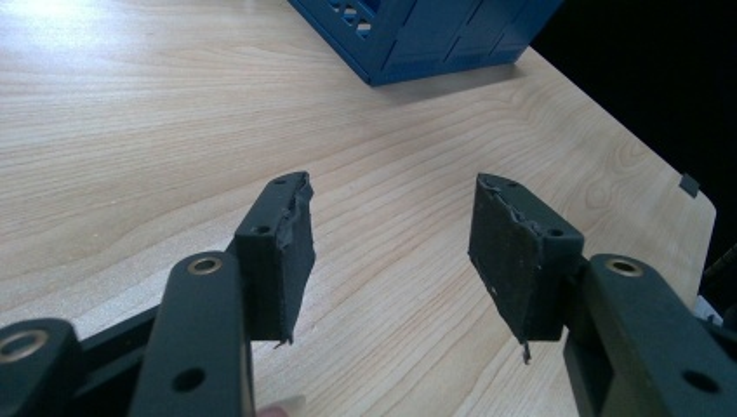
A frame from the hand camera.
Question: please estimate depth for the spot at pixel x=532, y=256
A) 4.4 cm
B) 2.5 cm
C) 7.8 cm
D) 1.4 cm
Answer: C)

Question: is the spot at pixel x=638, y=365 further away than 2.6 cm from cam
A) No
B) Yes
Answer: B)

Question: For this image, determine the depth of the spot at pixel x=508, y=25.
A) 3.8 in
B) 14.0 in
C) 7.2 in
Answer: B)

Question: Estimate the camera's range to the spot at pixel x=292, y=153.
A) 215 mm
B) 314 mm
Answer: A)

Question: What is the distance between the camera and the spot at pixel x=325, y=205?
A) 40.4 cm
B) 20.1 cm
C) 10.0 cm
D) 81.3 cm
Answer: B)

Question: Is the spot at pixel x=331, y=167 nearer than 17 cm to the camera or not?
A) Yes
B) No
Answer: B)

